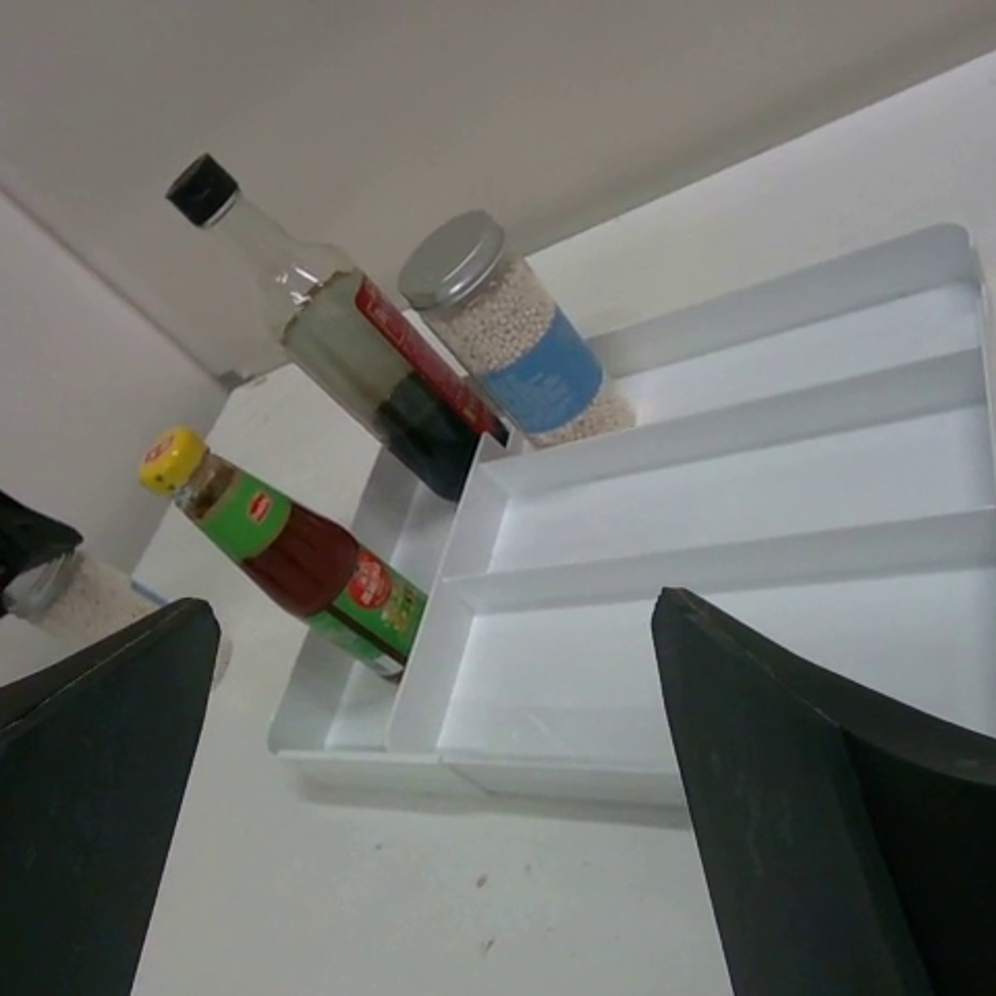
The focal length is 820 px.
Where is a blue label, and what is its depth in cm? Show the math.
Position in the image: (546, 389)
Opposite edges: (508, 414), (587, 346)
Size in the image = √((587 − 508)² + (414 − 346)²) = 104 px
Real size ≈ 5.5 cm
Depth = focal length × real size ÷ size in the image = 820 × 5.5 ÷ 104 = 43.4 cm
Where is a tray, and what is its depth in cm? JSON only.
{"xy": [804, 472], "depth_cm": 38.1}
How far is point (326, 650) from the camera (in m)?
0.490
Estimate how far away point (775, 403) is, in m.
0.383
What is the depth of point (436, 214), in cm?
72.2
